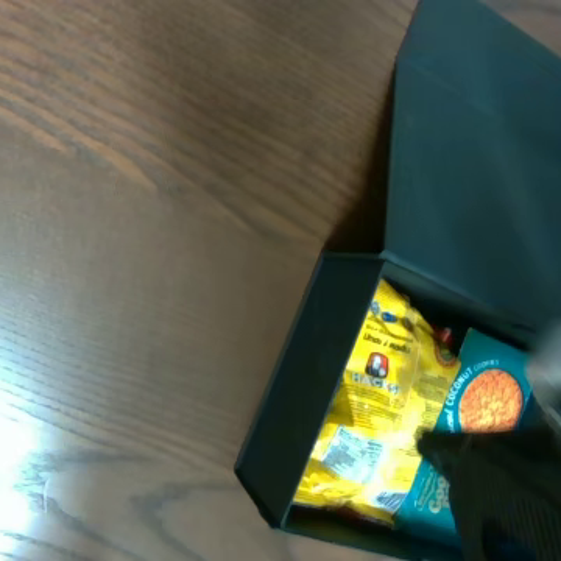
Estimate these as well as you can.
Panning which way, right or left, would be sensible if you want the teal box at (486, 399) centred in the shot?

Right.

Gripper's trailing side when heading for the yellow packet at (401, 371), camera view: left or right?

Left.

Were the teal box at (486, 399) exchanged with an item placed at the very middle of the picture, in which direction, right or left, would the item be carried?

Right.

